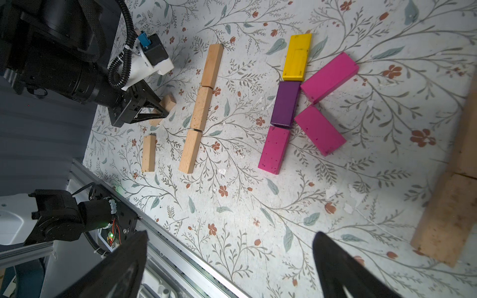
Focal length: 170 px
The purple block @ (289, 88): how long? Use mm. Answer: I make the purple block @ (289, 88) about 62 mm.
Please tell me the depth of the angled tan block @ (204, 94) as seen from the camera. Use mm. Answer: Close to 310 mm.
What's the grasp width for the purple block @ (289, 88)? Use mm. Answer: I'd say 29 mm.
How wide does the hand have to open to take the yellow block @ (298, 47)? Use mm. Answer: About 28 mm.
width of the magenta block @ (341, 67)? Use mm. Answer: Probably around 31 mm.
